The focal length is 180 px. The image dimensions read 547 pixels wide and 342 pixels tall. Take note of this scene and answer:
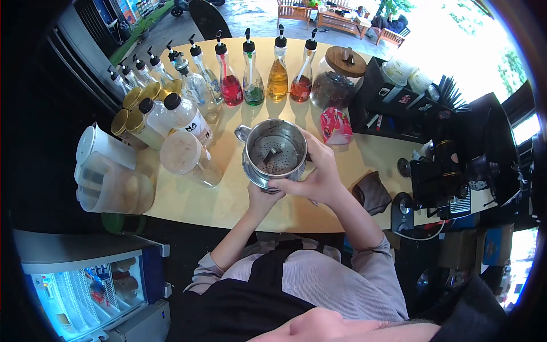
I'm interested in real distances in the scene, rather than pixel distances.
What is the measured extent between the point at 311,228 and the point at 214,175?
0.328m

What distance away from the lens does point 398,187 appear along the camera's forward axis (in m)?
0.528

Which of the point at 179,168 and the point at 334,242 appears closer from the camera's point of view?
the point at 179,168

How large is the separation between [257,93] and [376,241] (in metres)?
0.533

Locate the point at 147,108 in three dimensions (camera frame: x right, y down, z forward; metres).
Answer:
(-0.318, -0.167, 0.317)

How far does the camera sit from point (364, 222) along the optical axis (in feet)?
0.980

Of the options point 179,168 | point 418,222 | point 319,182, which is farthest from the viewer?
point 418,222

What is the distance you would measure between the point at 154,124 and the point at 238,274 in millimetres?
434

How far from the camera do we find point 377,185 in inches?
20.44

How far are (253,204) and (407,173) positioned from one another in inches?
22.92

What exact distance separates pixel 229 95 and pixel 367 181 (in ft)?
1.723

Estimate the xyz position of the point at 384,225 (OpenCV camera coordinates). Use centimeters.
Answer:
(36.5, 16.7, 49.9)

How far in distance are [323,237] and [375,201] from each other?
24.1 cm

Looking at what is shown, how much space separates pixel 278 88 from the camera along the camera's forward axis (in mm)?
512

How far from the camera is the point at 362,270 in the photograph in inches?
11.31

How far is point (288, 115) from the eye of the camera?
0.563 metres

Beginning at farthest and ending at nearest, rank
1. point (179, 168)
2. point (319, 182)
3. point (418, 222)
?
point (418, 222) > point (179, 168) > point (319, 182)

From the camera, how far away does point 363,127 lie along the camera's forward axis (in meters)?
0.522

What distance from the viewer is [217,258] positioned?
0.403m

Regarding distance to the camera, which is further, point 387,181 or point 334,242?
point 334,242

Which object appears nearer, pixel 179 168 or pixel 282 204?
pixel 179 168

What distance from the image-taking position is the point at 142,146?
0.510 meters

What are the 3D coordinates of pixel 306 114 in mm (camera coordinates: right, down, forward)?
(101, -213, 572)
